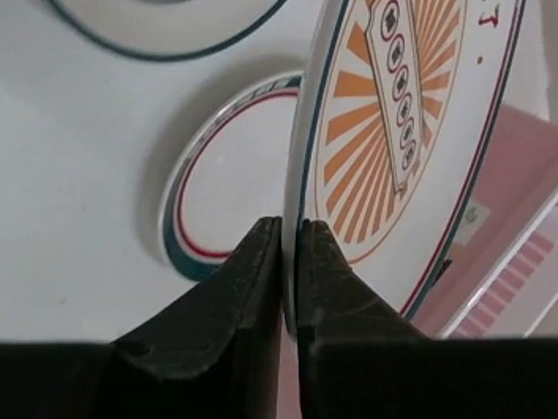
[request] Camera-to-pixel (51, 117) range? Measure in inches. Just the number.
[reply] 12.6
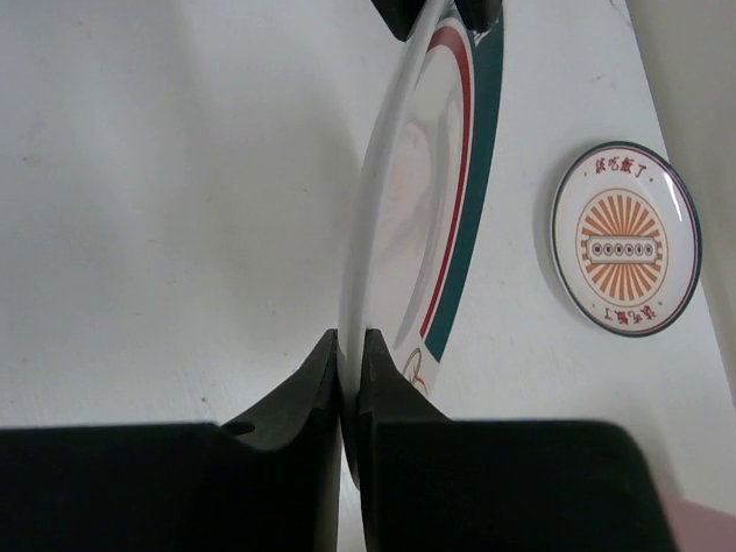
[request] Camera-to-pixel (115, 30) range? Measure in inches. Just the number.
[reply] 12.0
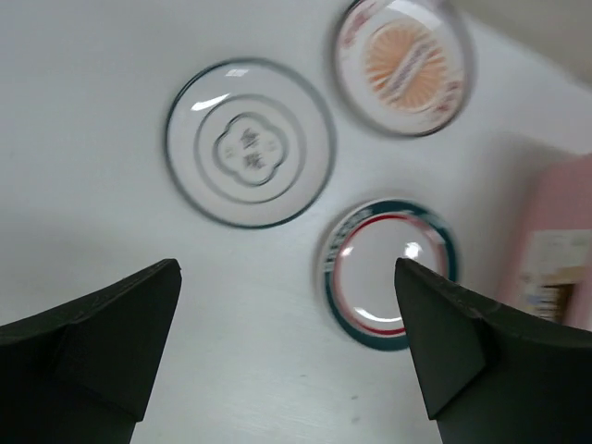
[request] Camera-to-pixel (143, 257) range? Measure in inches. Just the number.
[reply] 14.7
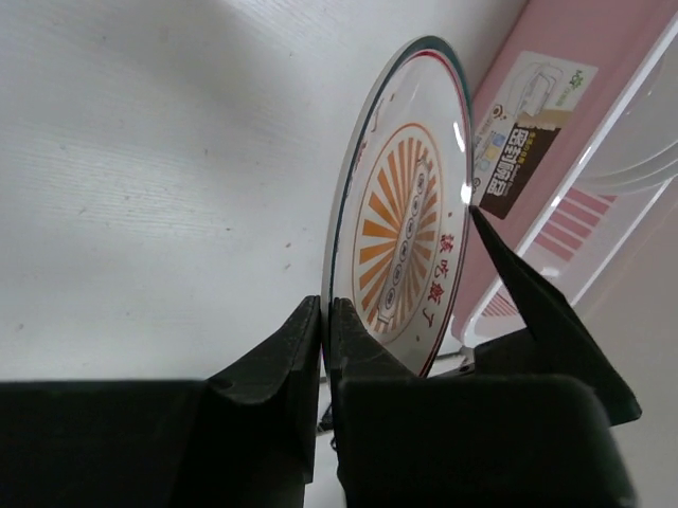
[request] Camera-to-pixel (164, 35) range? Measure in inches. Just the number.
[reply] 9.7
